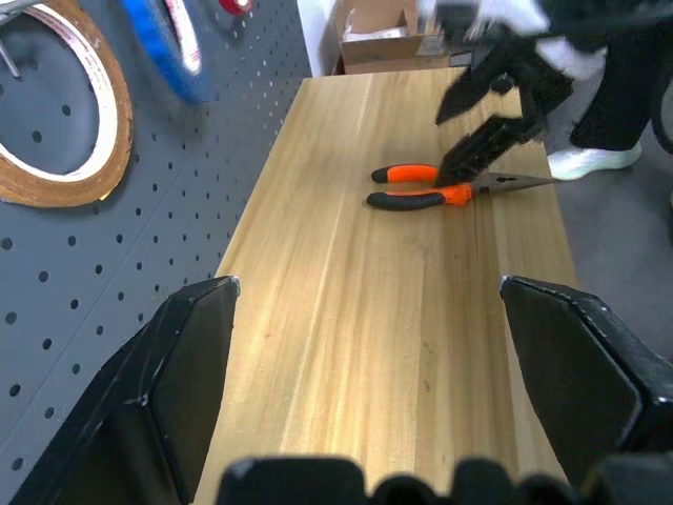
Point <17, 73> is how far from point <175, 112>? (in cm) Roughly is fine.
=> 12 cm
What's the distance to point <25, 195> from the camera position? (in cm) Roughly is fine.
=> 18 cm
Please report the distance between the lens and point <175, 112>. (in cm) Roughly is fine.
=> 30 cm
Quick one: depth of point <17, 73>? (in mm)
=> 185 mm
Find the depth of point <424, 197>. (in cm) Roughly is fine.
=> 37 cm
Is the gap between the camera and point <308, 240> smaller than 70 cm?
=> yes
